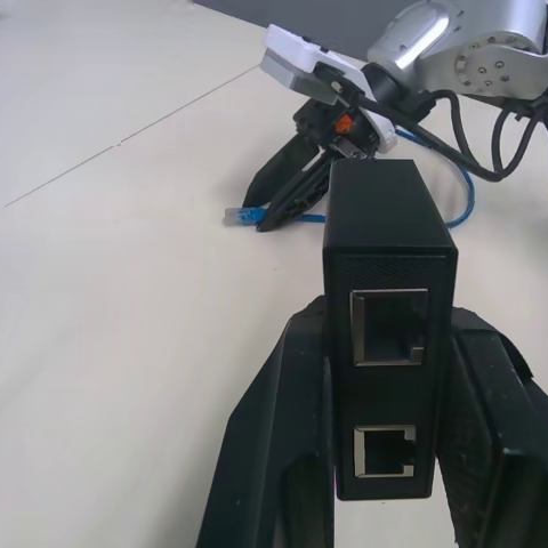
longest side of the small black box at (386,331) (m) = 0.07
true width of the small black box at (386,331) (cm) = 2
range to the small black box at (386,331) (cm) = 7
